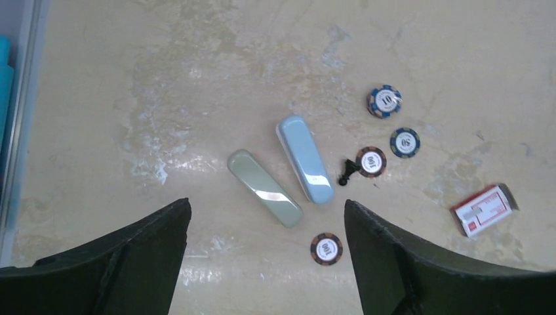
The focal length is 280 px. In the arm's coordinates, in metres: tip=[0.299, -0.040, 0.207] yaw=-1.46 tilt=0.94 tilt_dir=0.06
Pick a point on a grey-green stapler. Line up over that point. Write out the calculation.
Grey-green stapler: pixel (265, 188)
Spot straight below the gripper: (263, 196)
Gap right in the image ~ 0.002 m
Gap up in the image ~ 0.009 m
Image right, in the arm's axes = (cos(yaw), sin(yaw)) = (cos(-1.46), sin(-1.46)) = (0.111, -0.994)
Image up, in the arm's axes = (-sin(yaw), cos(yaw)) = (0.994, 0.111)
Move = gap right * image right + gap up * image up = 0.002 * (0.111, -0.994) + 0.009 * (0.994, 0.111) = (0.009, -0.001) m
Goal = tip + move = (0.299, -0.040) + (0.009, -0.001) = (0.308, -0.041) m
Length of the move = sqrt(0.009**2 + (-0.001)**2) = 0.009 m
Lined up before moving (within 0.02 m)? 0.009 < 0.02, so yes
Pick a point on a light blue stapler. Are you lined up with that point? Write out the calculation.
Light blue stapler: pixel (305, 159)
Spot straight below the gripper: (263, 196)
Gap right in the image ~ 0.045 m
Gap up in the image ~ 0.039 m
Image right, in the arm's axes = (cos(yaw), sin(yaw)) = (cos(-1.46), sin(-1.46)) = (0.111, -0.994)
Image up, in the arm's axes = (-sin(yaw), cos(yaw)) = (0.994, 0.111)
Move = gap right * image right + gap up * image up = 0.045 * (0.111, -0.994) + 0.039 * (0.994, 0.111) = (0.044, -0.040) m
Goal = tip + move = (0.299, -0.040) + (0.044, -0.040) = (0.343, -0.080) m
Length of the move = sqrt(0.044**2 + (-0.040)**2) = 0.059 m
Lined up (within 0.02 m)? 0.059 >= 0.02, so no
